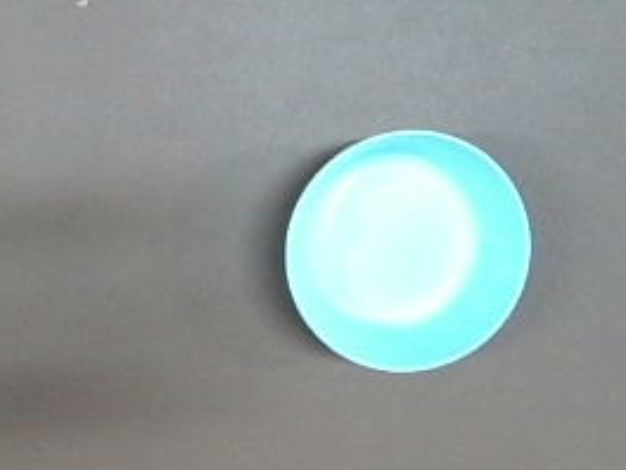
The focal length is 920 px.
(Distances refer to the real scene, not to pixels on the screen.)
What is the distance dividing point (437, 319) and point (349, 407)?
6.8cm

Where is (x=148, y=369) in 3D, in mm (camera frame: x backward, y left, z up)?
(-496, 91, -74)

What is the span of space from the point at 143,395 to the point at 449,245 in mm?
184

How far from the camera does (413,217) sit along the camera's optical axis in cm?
50.1

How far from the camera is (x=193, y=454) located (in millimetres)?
504

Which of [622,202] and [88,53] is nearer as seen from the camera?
[88,53]

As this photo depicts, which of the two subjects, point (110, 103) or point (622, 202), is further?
point (622, 202)

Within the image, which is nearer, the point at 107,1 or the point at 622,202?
the point at 107,1

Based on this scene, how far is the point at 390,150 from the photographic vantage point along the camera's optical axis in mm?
491

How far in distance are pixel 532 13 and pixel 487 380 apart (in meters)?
0.19

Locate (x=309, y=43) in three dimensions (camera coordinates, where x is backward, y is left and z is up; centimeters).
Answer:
(-48.8, 0.3, 9.8)

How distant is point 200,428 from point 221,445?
1.5 centimetres

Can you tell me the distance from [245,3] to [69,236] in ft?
0.50

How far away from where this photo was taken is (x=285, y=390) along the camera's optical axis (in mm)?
507

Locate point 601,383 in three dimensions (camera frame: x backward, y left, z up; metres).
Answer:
(-0.527, -0.156, -0.082)

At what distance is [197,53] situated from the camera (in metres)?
0.48

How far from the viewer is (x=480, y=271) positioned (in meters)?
0.50

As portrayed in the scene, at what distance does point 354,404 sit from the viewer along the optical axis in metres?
0.51

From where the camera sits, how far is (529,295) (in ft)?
1.70

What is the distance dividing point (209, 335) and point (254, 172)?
0.09 meters

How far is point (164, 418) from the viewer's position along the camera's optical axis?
500mm
